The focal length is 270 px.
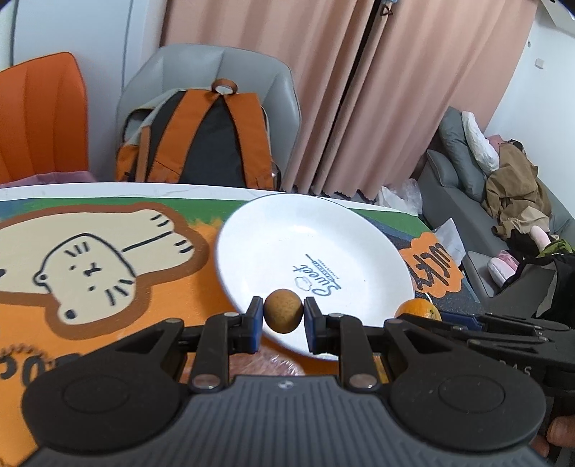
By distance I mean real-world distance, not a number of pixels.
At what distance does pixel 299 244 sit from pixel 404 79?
1.52m

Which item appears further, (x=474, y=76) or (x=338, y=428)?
(x=474, y=76)

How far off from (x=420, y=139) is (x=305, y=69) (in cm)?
100.2

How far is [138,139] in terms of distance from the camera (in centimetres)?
48.7

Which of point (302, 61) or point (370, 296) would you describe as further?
point (302, 61)

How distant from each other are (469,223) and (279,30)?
152.5cm

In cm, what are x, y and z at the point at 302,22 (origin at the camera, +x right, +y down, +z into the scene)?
(8.3, -104.3, 97.0)

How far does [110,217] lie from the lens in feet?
0.88

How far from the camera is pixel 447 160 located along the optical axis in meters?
1.65

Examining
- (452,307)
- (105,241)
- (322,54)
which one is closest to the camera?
(105,241)

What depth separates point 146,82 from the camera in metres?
0.51

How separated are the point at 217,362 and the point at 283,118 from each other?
0.63 meters

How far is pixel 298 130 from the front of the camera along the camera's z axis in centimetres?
61.8

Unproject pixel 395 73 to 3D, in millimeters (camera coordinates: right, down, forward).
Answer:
(633, -952, 1223)

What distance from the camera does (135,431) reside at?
0.04m

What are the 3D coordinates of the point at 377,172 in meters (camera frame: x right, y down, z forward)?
(0.655, -0.474, 1.779)

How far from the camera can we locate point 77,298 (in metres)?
0.19

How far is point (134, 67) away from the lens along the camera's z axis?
619mm

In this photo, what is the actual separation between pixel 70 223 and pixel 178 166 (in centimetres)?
28.1

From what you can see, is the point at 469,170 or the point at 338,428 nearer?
the point at 338,428

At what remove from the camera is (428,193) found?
1730 mm

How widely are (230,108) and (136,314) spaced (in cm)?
50.0

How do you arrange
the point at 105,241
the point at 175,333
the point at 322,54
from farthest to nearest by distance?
the point at 322,54 → the point at 105,241 → the point at 175,333
